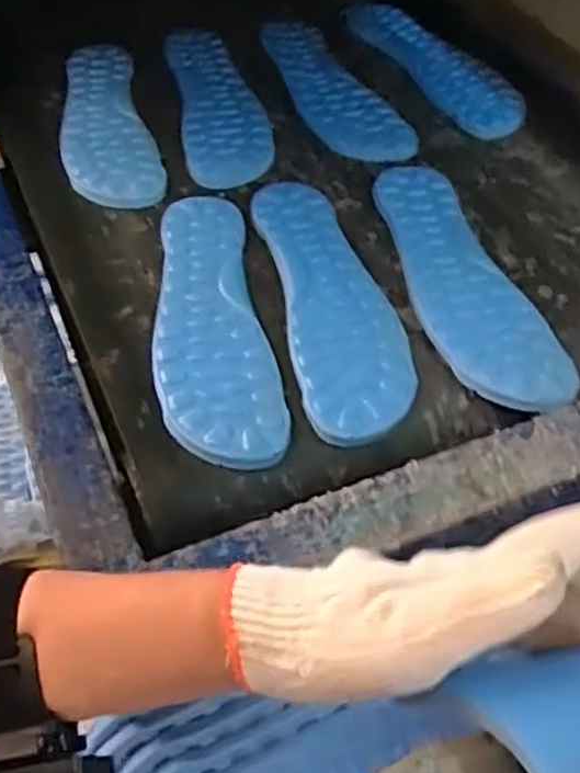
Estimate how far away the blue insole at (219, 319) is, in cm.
55.7
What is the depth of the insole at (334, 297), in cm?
57.3
